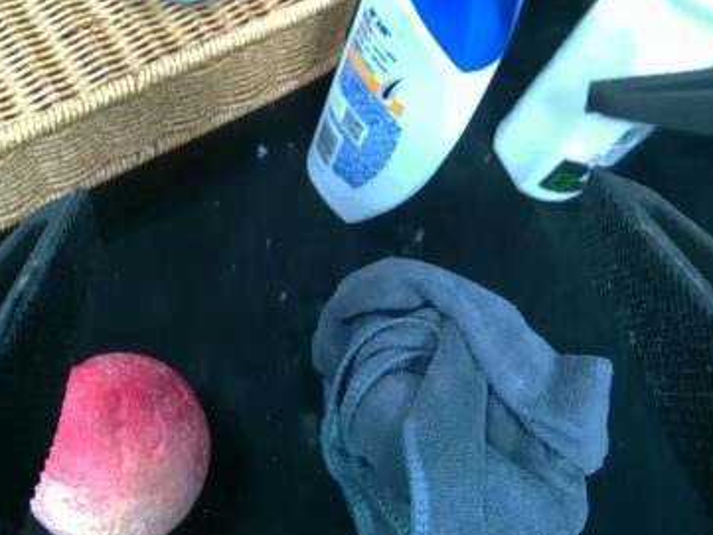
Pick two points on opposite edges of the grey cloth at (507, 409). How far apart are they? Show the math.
Physical size ≈ 10.7 cm
Edges: (326, 414), (606, 407)
Size in pixels = √((606 - 326)² + (414 - 407)²) = 280 px
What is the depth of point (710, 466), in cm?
8.5
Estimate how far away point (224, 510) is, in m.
0.258
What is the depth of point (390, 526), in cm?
24.1
